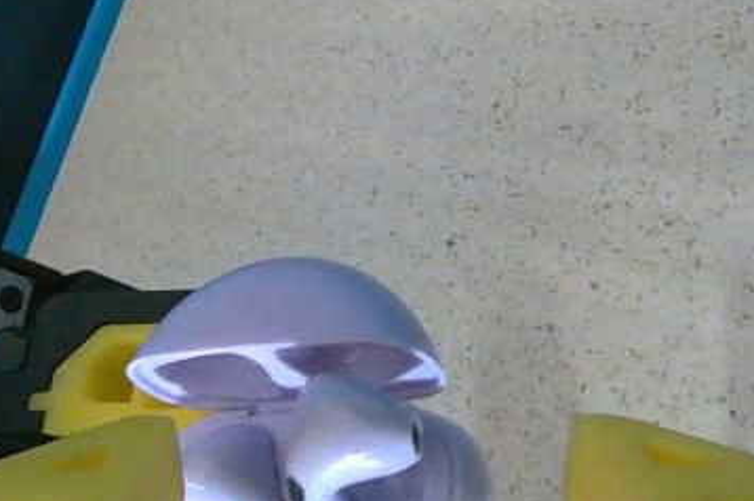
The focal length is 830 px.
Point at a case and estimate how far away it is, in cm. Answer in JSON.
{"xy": [274, 325], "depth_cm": 10.8}
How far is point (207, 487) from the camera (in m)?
0.11
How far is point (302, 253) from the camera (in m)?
0.48
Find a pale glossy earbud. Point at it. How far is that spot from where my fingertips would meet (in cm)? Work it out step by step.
Where the fingertips would meet: at (371, 455), depth ≈ 9.3 cm
Pale glossy earbud: at (359, 434), depth ≈ 10.2 cm
Ahead = object depth - fingertip depth = 10.2 - 9.3 = 0.9 cm
Right of the fingertips ≈ -0.1 cm
Down from the fingertips ≈ 0.1 cm
Distance = √(ahead² + right² + down²) = √(0.9² + (-0.1)² + 0.1²) = 0.9 cm
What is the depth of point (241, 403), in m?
0.12
